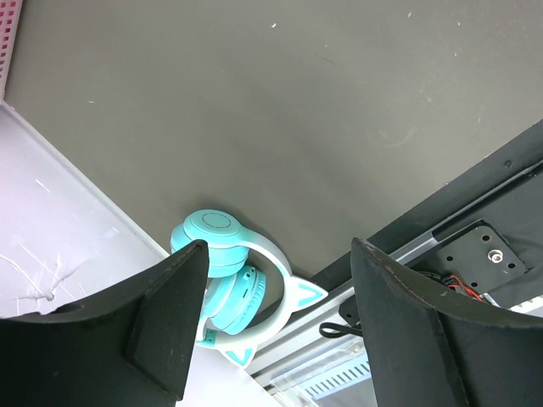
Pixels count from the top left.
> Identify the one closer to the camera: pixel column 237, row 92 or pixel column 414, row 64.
Pixel column 414, row 64 is closer.
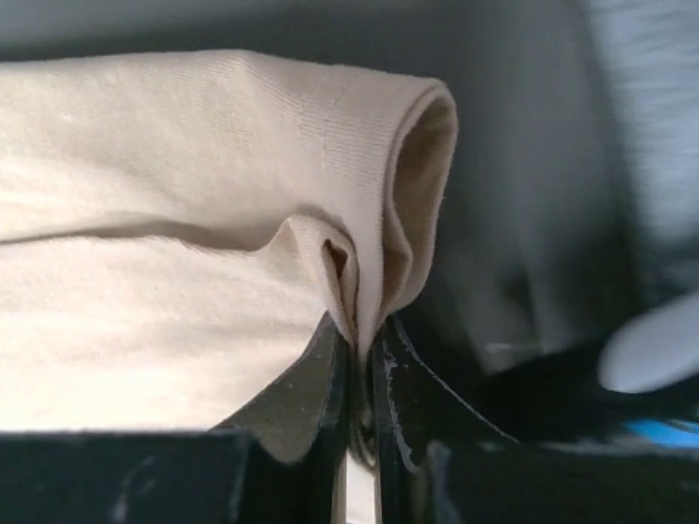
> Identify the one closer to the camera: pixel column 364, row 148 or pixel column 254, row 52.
Pixel column 364, row 148 is closer.
